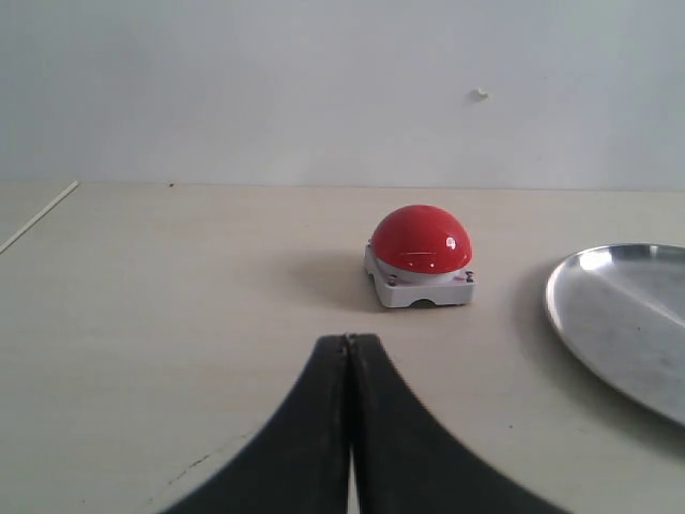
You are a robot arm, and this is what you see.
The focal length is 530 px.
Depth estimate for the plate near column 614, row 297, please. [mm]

~484 mm.

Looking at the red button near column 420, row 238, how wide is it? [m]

~0.088 m.

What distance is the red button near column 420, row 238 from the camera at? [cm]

~45.6 cm.

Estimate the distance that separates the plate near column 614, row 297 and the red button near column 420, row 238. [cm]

~19.1 cm.

